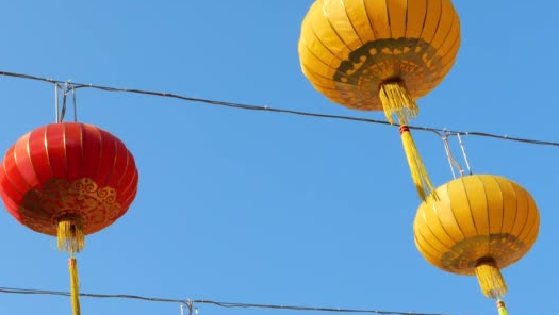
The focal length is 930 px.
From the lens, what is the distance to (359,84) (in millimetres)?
5409

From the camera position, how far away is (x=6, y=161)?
517 cm

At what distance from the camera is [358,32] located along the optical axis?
4.98 m

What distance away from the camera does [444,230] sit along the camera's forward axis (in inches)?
247

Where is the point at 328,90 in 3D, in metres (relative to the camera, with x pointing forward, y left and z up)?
(5.49, -0.29, 0.39)

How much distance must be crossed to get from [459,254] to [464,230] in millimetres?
275

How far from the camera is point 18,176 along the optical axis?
509 centimetres

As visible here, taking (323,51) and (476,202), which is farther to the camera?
(476,202)

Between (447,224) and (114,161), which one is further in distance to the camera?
(447,224)

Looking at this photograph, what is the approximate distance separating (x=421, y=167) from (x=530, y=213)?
1524 millimetres

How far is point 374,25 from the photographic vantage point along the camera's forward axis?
16.3 ft

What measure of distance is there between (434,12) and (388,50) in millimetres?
325

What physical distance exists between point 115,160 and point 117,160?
2 cm

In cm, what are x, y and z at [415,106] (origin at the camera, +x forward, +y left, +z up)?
(545, -80, 30)

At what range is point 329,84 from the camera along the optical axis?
5.42 m

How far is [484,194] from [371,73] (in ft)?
4.70

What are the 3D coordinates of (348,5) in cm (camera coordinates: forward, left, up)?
(495, -37, 81)

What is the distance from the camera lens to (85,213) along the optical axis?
5346 mm

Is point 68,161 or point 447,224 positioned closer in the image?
point 68,161

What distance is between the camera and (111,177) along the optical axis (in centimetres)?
520

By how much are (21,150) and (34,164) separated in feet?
0.43
